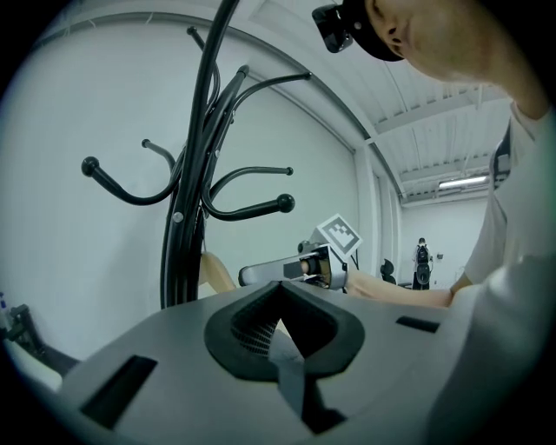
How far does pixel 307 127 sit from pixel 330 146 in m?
0.331

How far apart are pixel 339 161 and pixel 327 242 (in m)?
1.341

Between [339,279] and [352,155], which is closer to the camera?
[339,279]

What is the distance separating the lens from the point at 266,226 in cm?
70.0

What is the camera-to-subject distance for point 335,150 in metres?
1.205

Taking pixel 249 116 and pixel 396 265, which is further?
pixel 396 265

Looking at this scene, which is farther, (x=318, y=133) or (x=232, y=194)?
(x=318, y=133)

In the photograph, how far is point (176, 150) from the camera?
0.351 metres

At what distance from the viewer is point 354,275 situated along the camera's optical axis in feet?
0.655

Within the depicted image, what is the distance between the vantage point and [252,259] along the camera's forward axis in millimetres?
641

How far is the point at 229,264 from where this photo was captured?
0.577m

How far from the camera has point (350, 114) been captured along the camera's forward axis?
3.615ft

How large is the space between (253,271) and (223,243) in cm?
47.0

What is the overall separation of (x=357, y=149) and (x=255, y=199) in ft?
5.183

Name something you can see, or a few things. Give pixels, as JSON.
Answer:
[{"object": "grey garment", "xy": [286, 360]}]

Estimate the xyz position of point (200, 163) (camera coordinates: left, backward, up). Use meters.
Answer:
(0.108, -0.156, 0.078)

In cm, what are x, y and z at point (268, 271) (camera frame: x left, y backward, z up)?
(1.4, -15.6, -6.3)

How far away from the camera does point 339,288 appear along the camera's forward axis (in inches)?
6.60
